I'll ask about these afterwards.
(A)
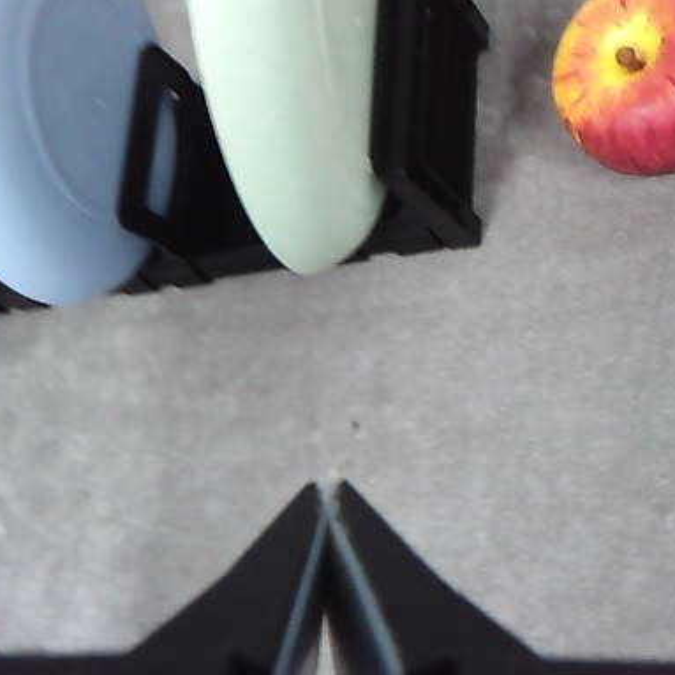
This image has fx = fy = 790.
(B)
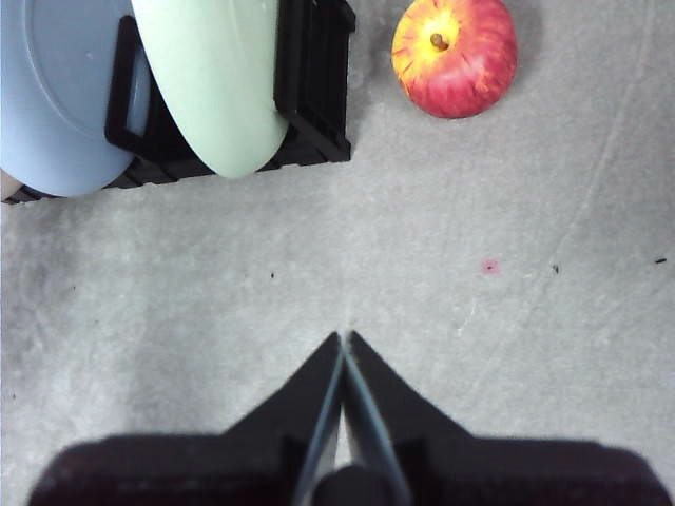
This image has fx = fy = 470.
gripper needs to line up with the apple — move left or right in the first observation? right
